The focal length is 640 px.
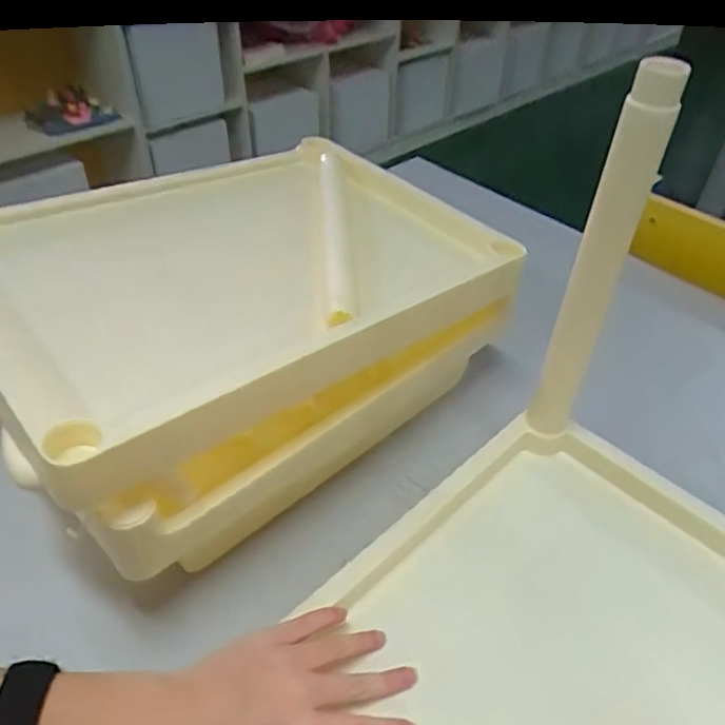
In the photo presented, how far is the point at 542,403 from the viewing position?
517mm

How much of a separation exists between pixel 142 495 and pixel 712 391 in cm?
66.2

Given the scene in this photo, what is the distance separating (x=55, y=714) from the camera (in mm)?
312

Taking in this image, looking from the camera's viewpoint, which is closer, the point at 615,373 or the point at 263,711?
the point at 263,711

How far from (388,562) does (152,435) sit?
18.0 cm

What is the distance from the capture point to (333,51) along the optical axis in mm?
2500

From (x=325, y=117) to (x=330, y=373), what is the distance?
242.1 cm

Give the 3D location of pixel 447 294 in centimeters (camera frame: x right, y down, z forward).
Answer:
(7.4, -5.9, 55.9)

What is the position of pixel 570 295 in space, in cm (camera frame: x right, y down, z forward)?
(14.6, -4.7, 45.0)

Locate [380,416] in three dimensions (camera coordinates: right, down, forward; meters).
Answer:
(0.018, 0.052, 0.615)

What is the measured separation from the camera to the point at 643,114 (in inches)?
14.31

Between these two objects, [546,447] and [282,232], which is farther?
[282,232]

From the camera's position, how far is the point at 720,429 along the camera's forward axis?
0.765 metres

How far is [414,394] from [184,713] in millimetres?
386

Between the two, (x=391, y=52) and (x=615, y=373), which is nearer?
(x=615, y=373)

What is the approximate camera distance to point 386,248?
684mm

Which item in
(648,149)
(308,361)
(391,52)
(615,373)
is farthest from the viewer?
(391,52)

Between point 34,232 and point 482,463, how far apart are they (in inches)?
18.49

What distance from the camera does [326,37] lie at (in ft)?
7.884

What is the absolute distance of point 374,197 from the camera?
0.690 m

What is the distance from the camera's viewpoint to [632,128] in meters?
0.369

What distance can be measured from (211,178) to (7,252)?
210 millimetres

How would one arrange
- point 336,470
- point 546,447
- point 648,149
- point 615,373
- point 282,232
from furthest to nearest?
point 282,232 > point 615,373 > point 336,470 > point 546,447 > point 648,149
